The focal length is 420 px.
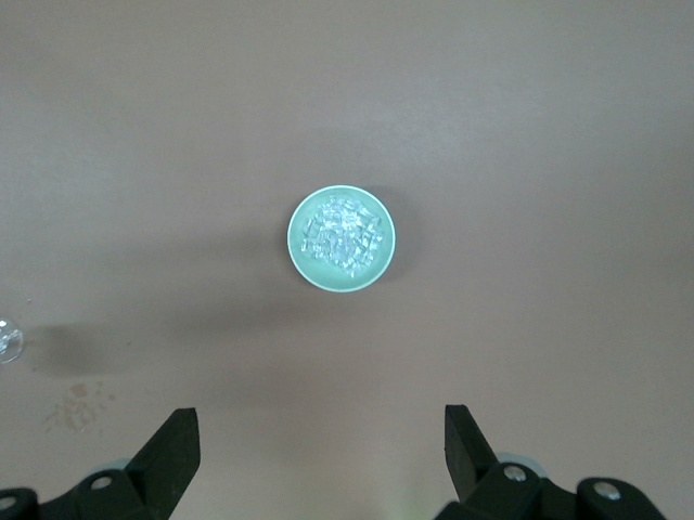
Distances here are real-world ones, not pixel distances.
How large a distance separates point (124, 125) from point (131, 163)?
0.049 meters

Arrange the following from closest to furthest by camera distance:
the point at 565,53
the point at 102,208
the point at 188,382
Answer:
the point at 565,53
the point at 102,208
the point at 188,382

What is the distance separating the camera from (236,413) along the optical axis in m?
0.629

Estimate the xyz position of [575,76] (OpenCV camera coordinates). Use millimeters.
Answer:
(287, -236, 529)

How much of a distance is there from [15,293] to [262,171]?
1.319 ft

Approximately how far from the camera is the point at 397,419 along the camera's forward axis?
626 millimetres

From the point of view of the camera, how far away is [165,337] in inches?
23.88

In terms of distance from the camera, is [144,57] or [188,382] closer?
[144,57]

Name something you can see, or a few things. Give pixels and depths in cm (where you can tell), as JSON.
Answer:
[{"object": "glass", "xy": [10, 340]}, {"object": "bowl", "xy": [294, 244], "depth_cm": 54.0}]

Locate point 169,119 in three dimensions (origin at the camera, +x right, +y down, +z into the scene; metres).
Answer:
(-0.236, -0.186, 0.547)

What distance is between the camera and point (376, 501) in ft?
2.157

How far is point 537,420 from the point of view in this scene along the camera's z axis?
62.4cm

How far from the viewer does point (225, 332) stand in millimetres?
603

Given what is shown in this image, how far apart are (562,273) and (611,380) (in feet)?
0.604

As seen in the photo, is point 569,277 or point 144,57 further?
point 569,277

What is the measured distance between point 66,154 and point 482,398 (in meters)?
0.674

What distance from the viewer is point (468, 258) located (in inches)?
22.72

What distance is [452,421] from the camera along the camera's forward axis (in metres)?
0.136
